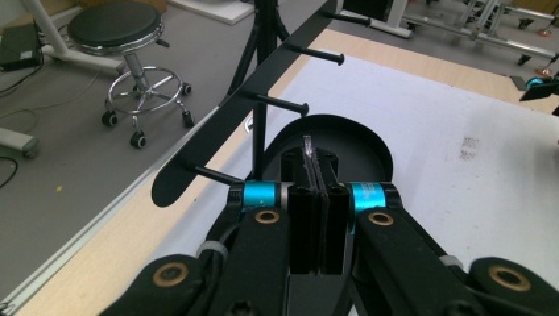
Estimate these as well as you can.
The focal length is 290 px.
From the camera, how far is the black crossbar at (218, 132), in cm? The depth is 17.0 centimetres.
Checking: how far is the black oval tray at (372, 140) from my camera right now, in cm? Approximately 39.2 centimetres.
distance from camera to the surface at (381, 26), in cm? The depth is 189.7 centimetres.
Am I right that the surface at (66, 59) is closer to the camera than the surface at (282, 66), or not? (yes/no) no
